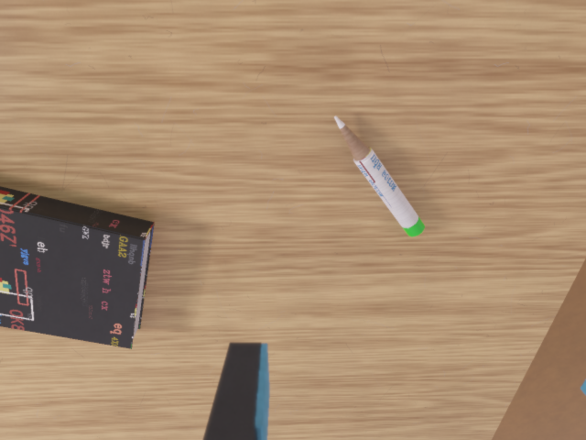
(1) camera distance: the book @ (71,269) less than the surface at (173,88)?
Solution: no
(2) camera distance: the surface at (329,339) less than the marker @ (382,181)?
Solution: no
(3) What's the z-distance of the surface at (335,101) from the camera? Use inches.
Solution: Depth: 10.0 in.
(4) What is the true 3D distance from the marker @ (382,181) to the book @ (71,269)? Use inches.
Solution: The distance is about 9.9 in.
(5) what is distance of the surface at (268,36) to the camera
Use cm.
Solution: 23.3 cm, roughly.
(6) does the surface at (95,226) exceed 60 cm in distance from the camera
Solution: no
